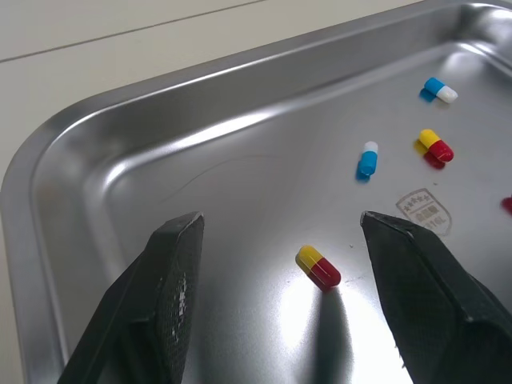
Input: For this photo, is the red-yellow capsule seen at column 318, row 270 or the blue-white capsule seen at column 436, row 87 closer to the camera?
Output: red-yellow capsule
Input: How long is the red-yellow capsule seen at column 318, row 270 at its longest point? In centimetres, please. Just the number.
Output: 1.8
